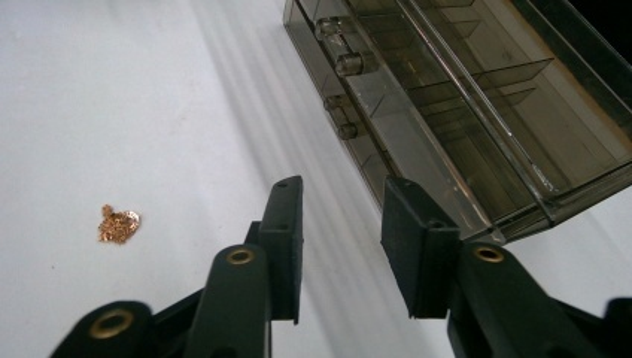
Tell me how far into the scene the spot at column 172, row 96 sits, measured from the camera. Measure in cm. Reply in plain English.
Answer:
Around 22.8 centimeters.
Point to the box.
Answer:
column 477, row 112
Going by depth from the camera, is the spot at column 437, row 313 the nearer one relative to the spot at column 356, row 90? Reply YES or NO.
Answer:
YES.
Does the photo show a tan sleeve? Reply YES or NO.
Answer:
NO.
